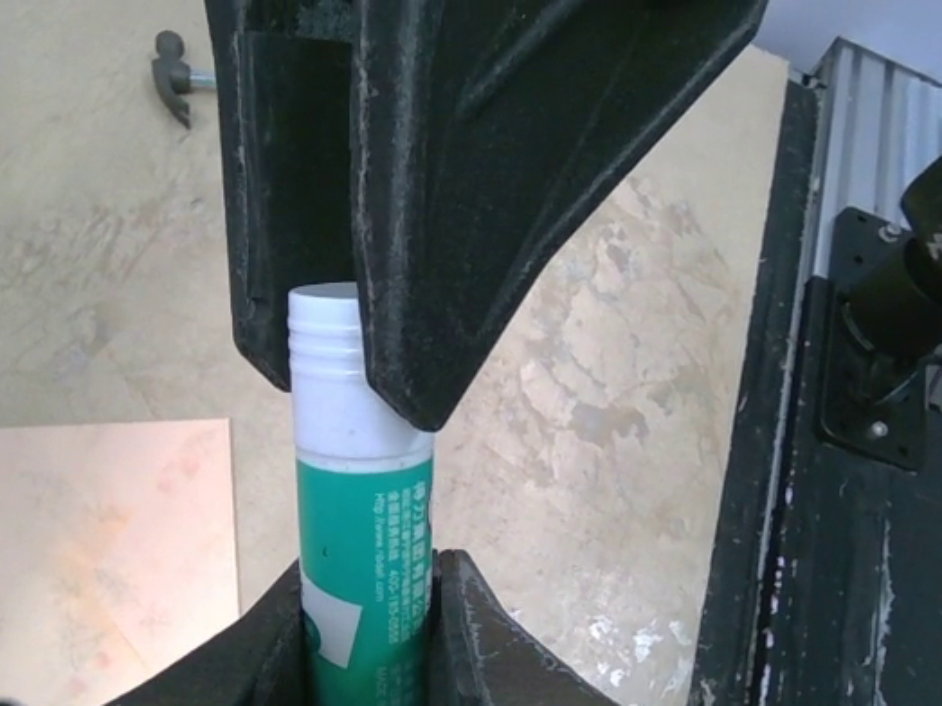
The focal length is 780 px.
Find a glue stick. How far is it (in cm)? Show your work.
Pixel: (362, 452)
Opposite edges: (301, 560), (429, 553)
Size in the image = √((429 - 301)² + (560 - 553)²) = 128 px
True size ≈ 1.8 cm
Distance = focal length × true size / size in the image = 780 × 1.8 / 128 = 11.0 cm
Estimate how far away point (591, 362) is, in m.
0.465
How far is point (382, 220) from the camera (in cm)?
8.5
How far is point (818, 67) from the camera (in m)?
0.660
